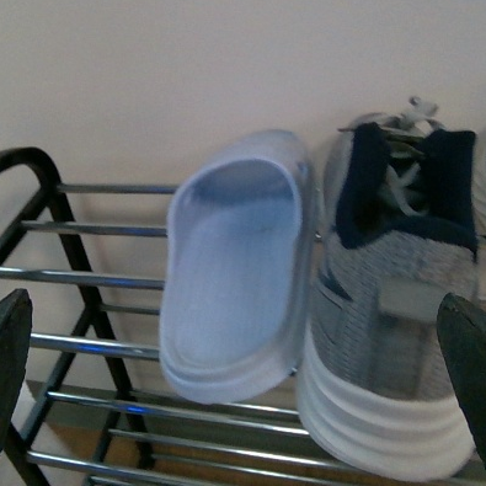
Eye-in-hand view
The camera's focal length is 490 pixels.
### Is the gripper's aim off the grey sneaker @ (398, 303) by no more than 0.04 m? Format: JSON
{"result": false}

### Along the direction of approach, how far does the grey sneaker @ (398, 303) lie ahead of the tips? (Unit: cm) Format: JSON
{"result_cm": 4.7}

